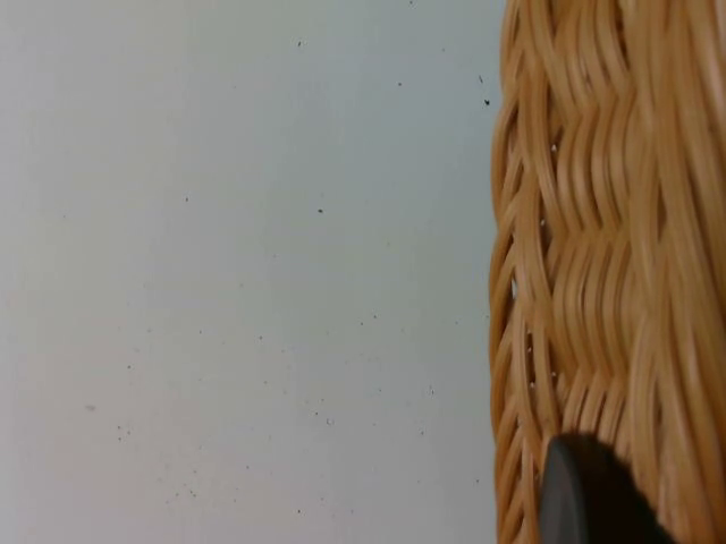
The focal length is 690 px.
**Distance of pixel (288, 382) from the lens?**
approx. 10.4 inches

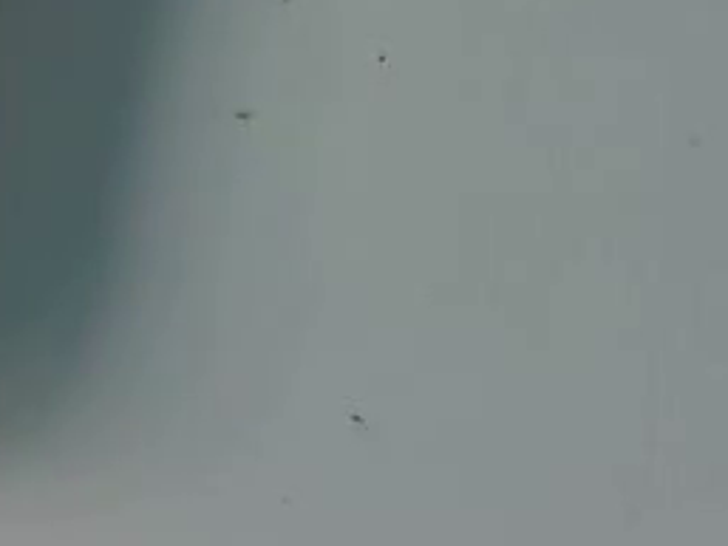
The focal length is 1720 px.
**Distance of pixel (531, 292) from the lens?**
approx. 18.9 inches

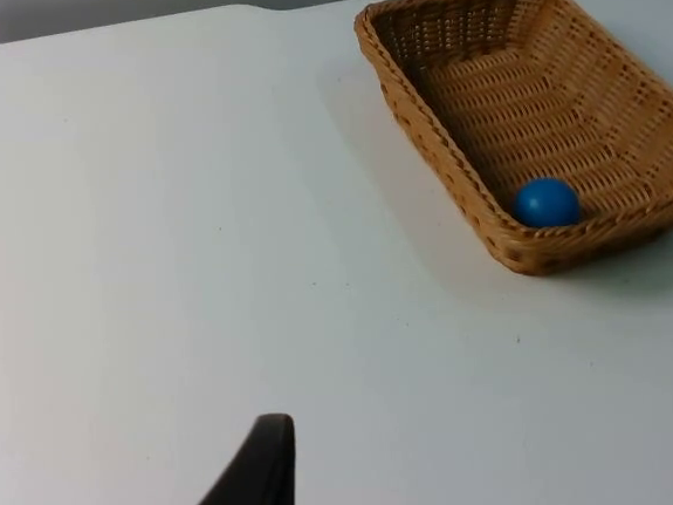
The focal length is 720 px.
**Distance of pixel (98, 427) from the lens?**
approx. 16.6 inches

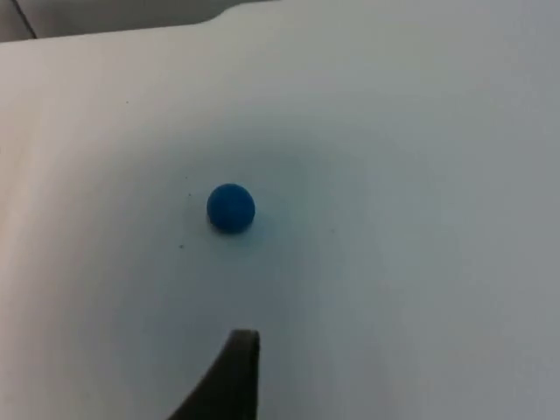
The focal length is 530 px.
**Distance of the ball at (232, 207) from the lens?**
approx. 17.8 inches

